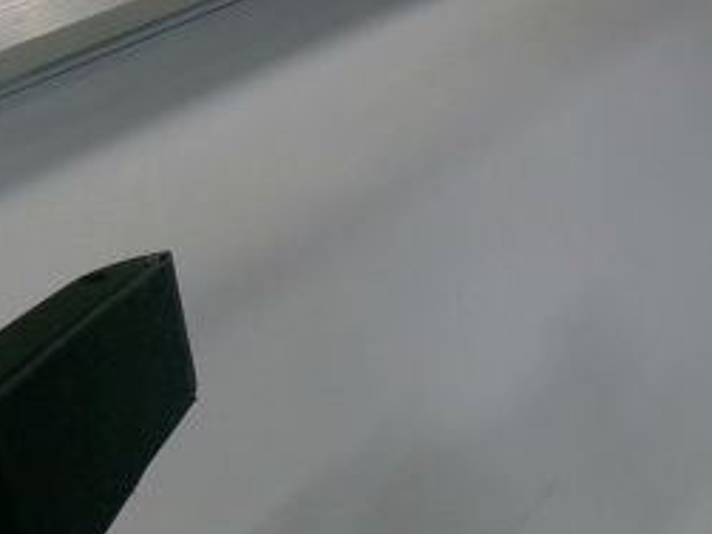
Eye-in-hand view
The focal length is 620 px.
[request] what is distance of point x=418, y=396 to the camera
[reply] 14.7 cm.
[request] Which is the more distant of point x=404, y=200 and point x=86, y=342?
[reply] Point x=404, y=200.
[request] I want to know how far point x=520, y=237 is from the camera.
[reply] 17.4 cm.
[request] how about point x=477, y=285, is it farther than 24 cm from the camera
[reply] No.
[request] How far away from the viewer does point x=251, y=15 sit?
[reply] 24.5 cm.
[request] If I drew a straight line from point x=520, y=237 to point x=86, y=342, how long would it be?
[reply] 12.7 cm.
